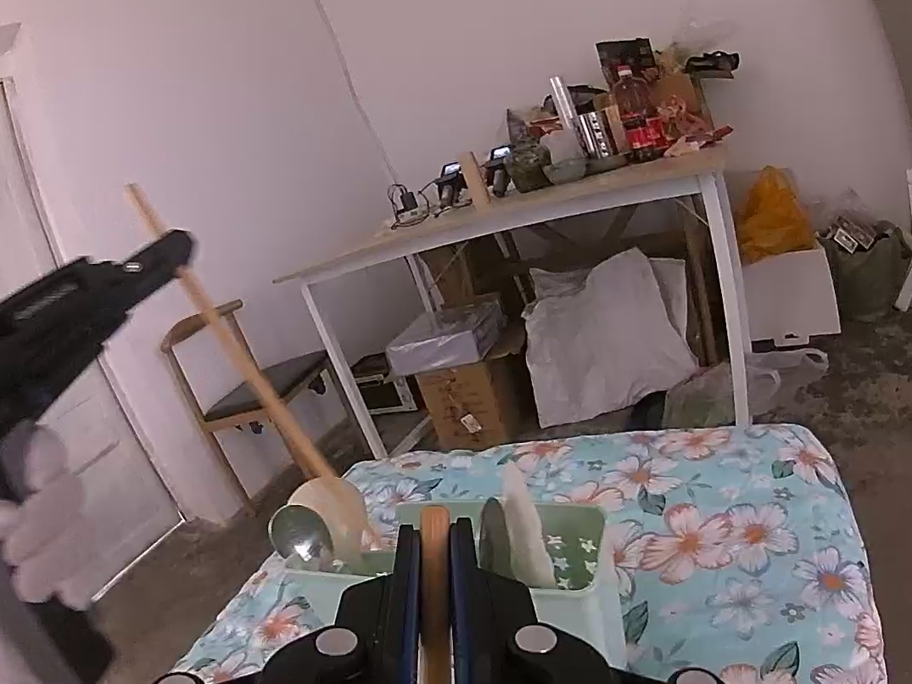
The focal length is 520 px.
The metal spoon @ (x=297, y=532) is at a depth of thirty-one centimetres.
To grasp the metal spoon @ (x=297, y=532), the gripper must open about four centimetres.
